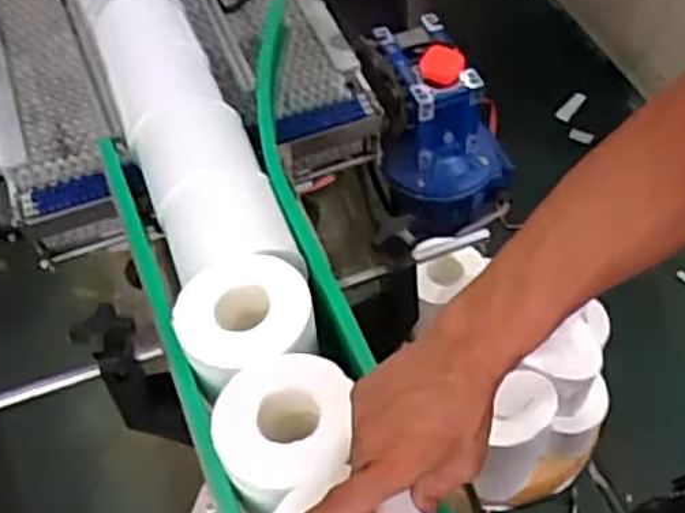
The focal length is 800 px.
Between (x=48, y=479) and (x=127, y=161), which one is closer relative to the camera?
(x=127, y=161)

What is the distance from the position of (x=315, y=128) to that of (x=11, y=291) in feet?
3.19

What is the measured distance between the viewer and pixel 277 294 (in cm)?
65.4

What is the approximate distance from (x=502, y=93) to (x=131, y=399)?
4.441 feet

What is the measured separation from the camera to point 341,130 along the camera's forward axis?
90.1 cm

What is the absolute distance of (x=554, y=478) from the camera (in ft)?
3.26

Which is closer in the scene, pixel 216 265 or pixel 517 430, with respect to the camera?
pixel 216 265

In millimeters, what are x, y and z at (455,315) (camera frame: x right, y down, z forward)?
(73, 38, 510)

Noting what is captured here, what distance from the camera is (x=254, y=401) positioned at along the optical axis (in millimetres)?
590

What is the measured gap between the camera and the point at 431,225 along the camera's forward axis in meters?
1.04

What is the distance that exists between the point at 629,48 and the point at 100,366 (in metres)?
1.63

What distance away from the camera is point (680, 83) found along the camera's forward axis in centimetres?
43.4

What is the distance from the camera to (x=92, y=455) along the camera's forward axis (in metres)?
1.42

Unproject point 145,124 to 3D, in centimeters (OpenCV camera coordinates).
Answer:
(-18.6, -12.8, 79.4)

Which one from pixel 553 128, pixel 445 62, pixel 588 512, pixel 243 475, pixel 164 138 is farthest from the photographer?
pixel 553 128

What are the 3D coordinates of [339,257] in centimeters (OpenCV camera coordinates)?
(-0.2, 0.0, 166.6)

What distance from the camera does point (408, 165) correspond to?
3.230 ft

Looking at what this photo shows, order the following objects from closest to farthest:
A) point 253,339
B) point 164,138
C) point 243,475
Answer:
point 243,475 < point 253,339 < point 164,138

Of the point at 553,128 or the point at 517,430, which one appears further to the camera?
the point at 553,128

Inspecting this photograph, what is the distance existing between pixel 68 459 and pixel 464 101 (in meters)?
0.94

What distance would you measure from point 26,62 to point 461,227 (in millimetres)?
560

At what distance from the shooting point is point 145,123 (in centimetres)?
79.3

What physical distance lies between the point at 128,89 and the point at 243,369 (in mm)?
347
